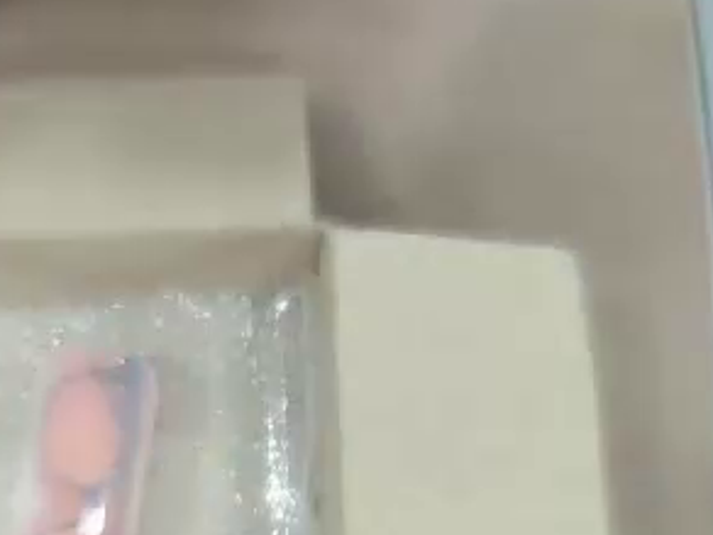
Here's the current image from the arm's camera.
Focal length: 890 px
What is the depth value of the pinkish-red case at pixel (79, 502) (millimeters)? I'd say 420 mm.
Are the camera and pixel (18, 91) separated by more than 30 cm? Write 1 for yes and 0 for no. 1
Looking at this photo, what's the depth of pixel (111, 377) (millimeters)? I'd say 441 mm.
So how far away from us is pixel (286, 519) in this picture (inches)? That's 16.8 in.
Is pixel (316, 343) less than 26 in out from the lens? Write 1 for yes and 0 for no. 1
